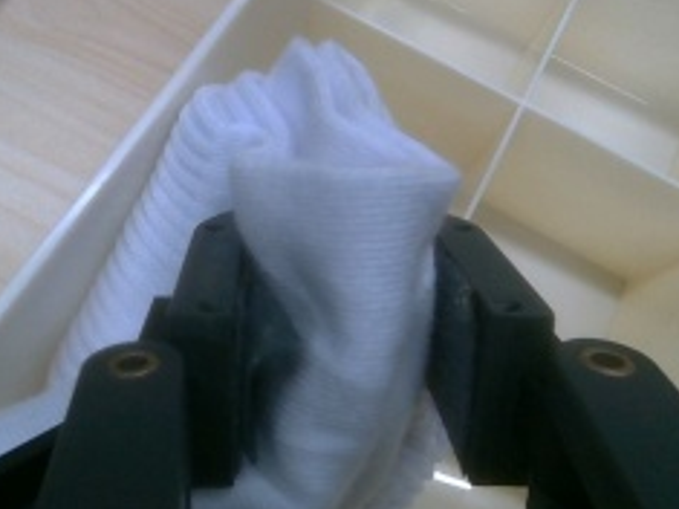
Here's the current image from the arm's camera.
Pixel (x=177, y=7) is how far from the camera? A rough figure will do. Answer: Approximately 20 cm.
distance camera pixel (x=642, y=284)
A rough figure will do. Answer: About 19 cm from the camera.
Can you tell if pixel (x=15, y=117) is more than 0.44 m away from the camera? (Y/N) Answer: N
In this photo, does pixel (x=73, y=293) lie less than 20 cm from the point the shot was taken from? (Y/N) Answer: Y
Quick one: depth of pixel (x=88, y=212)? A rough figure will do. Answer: Somewhere near 10 cm.
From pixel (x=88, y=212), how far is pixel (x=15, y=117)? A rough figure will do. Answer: About 11 cm, straight-line.
